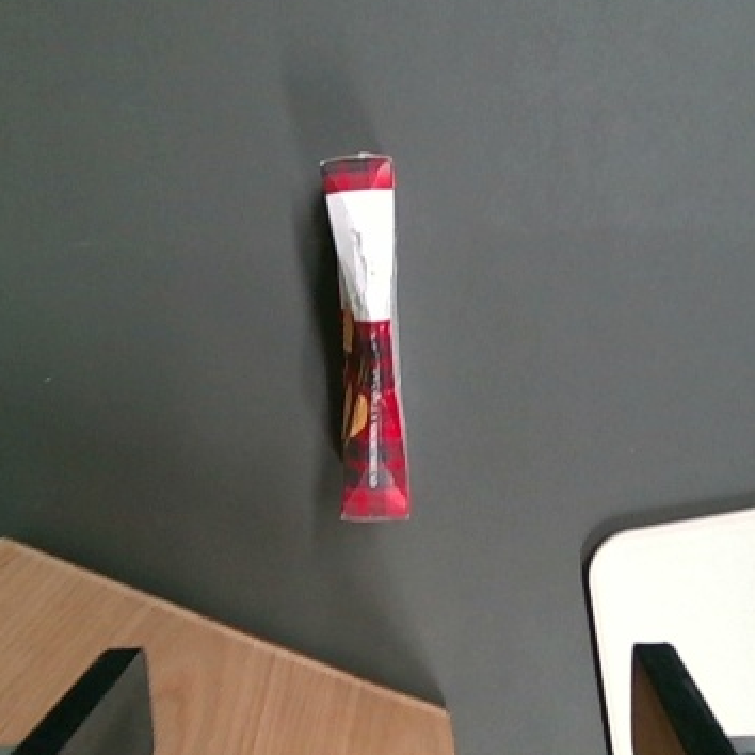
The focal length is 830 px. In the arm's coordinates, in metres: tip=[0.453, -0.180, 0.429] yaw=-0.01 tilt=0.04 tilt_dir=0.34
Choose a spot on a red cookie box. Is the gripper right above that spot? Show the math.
Red cookie box: pixel (367, 361)
Spot straight below the gripper: (403, 372)
Error right in the image ≈ -0.019 m
Error up in the image ≈ 0.020 m
Image right, in the arm's axes = (cos(yaw), sin(yaw)) = (cos(-0.01), sin(-0.01)) = (1.000, -0.010)
Image up, in the arm's axes = (-sin(yaw), cos(yaw)) = (0.010, 1.000)
Move = error right × image right + error up × image up = -0.019 × (1.000, -0.010) + 0.020 × (0.010, 1.000) = (-0.019, 0.020) m
New position = tip + move = (0.453, -0.180) + (-0.019, 0.020) = (0.434, -0.160) m
Distance to move = √((-0.019)² + 0.020²) = 0.028 m
Lined up (within 0.02 m)? 0.028 ≥ 0.02, so no
